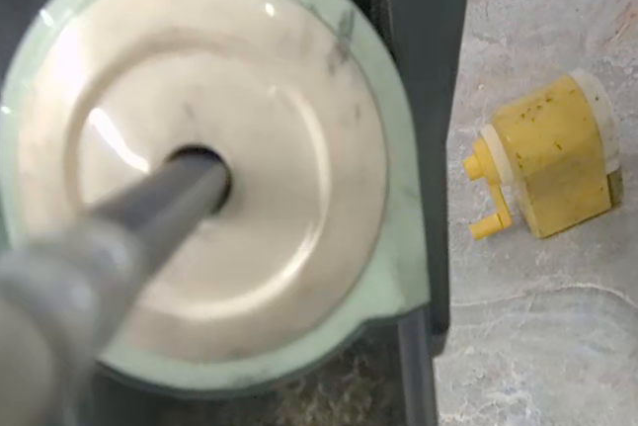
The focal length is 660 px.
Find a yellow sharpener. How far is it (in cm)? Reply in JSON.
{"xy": [543, 157], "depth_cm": 37.6}
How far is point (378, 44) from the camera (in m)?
0.09
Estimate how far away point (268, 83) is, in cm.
8.0
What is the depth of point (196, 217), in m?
0.07
